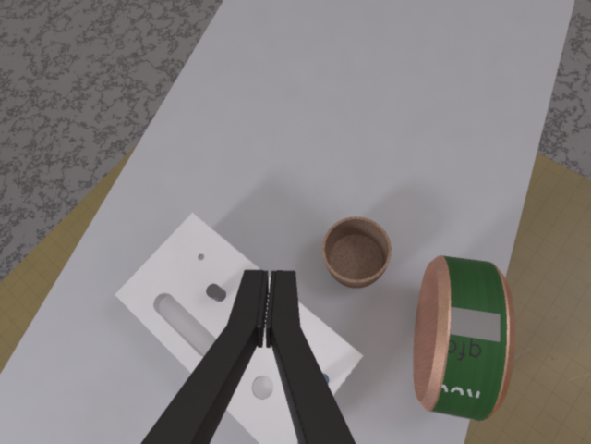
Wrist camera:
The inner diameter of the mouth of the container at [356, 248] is 4.2 cm.
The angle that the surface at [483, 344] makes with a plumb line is 77 degrees.
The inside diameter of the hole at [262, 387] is 1.3 cm.
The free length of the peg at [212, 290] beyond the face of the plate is 1.4 cm.
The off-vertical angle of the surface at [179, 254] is 90 degrees.
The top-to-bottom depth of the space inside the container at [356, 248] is 2.6 cm.
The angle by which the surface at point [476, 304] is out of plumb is 77 degrees.
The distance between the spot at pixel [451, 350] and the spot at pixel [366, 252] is 11.3 cm.
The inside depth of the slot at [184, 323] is 0.9 cm.
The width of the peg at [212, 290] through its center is 0.9 cm.
